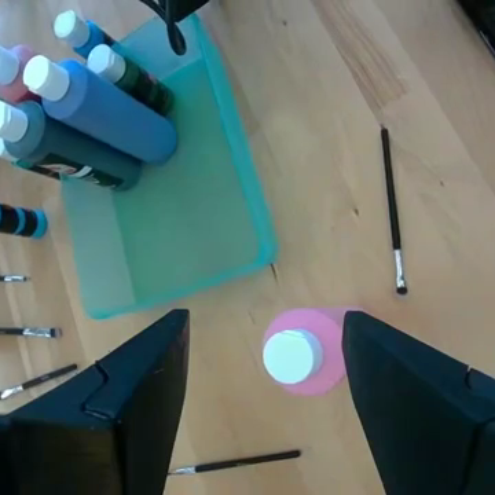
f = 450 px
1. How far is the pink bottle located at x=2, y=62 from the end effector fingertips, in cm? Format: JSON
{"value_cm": 35.8}
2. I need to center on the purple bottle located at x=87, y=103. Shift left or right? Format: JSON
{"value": "left"}
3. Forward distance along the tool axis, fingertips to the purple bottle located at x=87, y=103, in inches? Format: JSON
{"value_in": 10.9}
